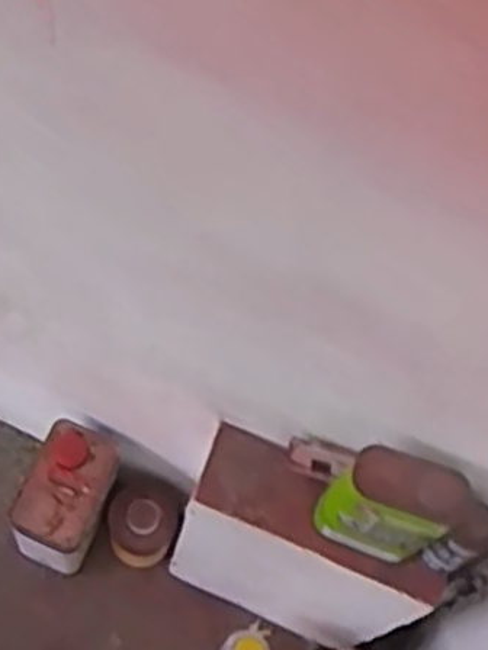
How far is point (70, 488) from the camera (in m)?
1.337
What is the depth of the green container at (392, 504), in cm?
97.9
